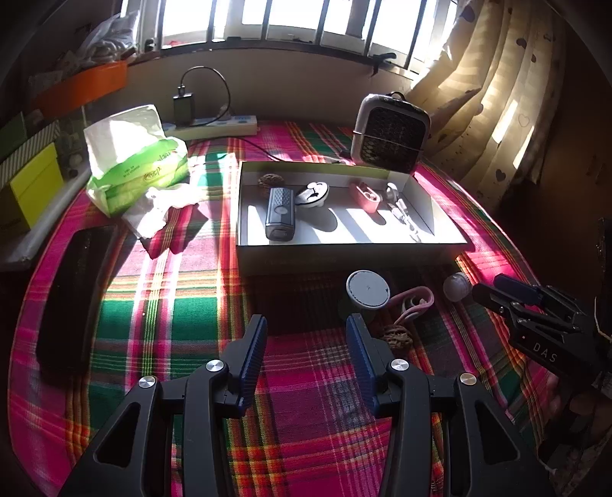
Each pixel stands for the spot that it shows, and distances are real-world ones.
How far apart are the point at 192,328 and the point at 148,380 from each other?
0.097m

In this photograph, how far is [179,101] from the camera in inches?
13.16

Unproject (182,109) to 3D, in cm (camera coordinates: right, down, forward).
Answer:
(-24.4, -29.7, 35.0)

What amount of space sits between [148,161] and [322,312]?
0.932 feet

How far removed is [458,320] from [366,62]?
65.5 centimetres

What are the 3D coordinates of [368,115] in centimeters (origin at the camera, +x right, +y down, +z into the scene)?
(9.6, -21.9, 30.0)

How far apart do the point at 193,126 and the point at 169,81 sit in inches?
9.06

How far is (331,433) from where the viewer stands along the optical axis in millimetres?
121

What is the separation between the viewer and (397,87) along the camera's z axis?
1.706 ft

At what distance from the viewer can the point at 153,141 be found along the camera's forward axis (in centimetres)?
24.0

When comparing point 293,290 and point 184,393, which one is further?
point 293,290

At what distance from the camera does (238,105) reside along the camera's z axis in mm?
504

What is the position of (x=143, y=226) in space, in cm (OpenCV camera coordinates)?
(-17.1, -3.5, 20.4)

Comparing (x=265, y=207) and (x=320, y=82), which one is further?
(x=320, y=82)

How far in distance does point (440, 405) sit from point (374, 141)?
35.9 cm

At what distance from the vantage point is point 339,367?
15.4 centimetres

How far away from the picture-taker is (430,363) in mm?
161

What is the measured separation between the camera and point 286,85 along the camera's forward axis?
489 millimetres

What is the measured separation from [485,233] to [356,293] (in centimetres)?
32.1

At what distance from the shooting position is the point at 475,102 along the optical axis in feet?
1.444

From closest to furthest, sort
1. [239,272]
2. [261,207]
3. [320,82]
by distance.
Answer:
1. [239,272]
2. [261,207]
3. [320,82]

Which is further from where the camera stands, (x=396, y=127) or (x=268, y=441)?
(x=396, y=127)

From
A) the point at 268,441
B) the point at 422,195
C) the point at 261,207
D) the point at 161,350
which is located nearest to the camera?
the point at 268,441
